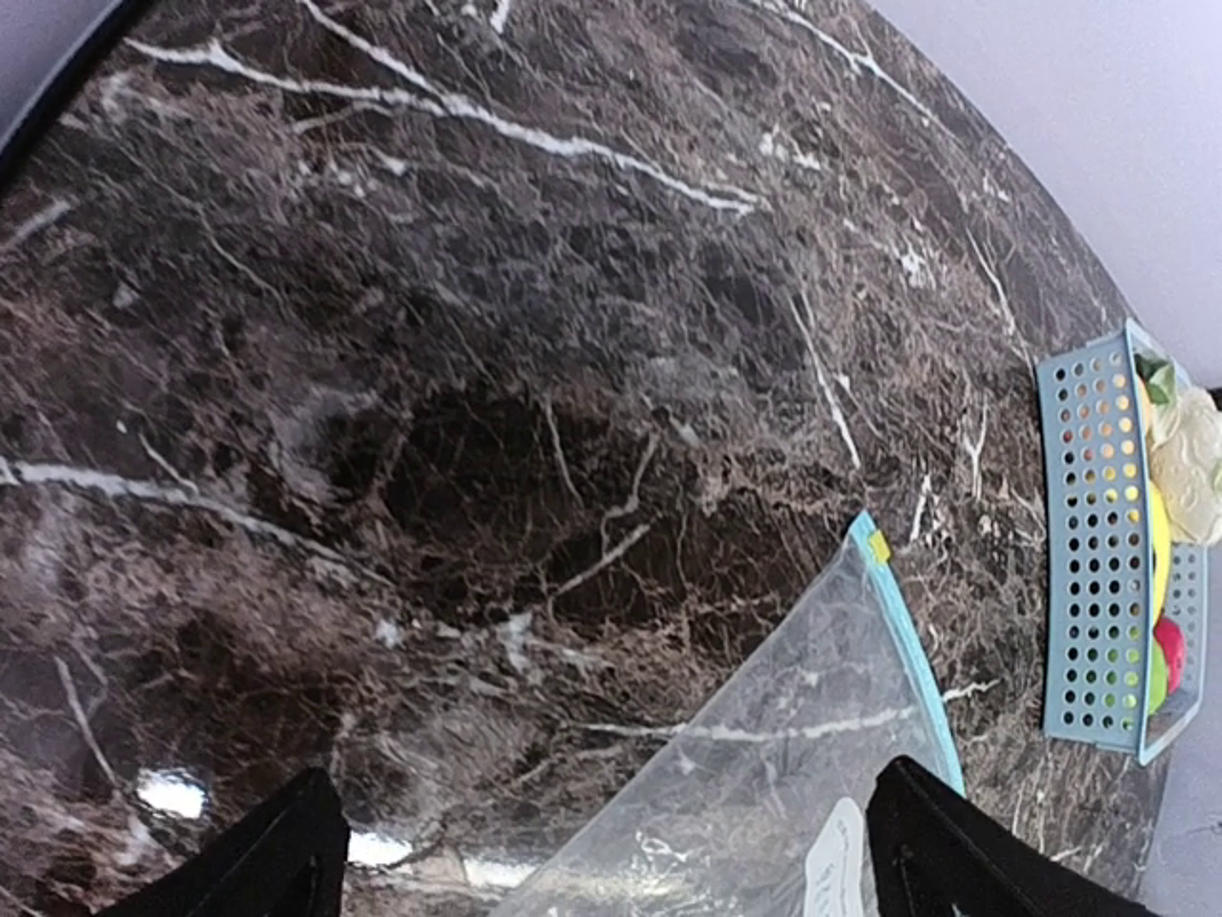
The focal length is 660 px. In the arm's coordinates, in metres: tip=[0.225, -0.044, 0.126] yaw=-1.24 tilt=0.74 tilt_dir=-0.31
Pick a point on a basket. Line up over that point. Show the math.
Basket: at (1100, 554)
Where the gripper would land: (428, 683)
Offset right in the picture ≈ 0.402 m
Offset up in the picture ≈ 0.026 m
Picture right, in the arm's axes = (cos(yaw), sin(yaw)) = (cos(-1.24), sin(-1.24)) = (0.325, -0.946)
Picture up, in the arm's axes = (-sin(yaw), cos(yaw)) = (0.946, 0.325)
Move = offset right × picture right + offset up × picture up = 0.402 × (0.325, -0.946) + 0.026 × (0.946, 0.325) = (0.155, -0.372) m
Goal = tip + move = (0.225, -0.044) + (0.155, -0.372) = (0.380, -0.416) m
Length of the move = √(0.155² + (-0.372)²) = 0.403 m
Lined up to begin with (within 0.02 m)? 0.403 ≥ 0.02, so no
